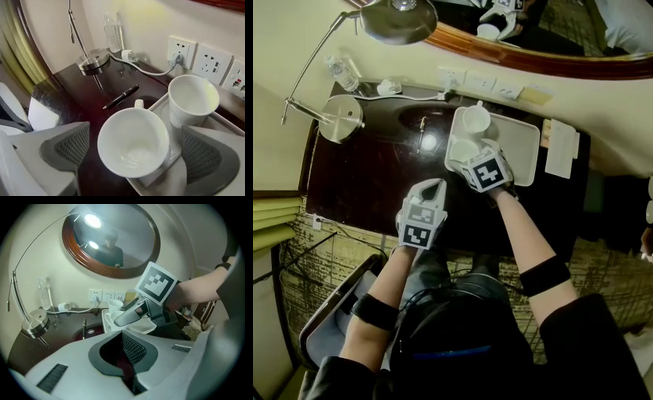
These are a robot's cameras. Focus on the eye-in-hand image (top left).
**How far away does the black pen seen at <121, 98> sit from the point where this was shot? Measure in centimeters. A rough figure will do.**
29 centimeters

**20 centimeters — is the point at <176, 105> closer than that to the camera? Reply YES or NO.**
YES

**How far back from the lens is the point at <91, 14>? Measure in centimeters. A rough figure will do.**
64 centimeters

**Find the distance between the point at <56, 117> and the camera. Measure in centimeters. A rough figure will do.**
30 centimeters

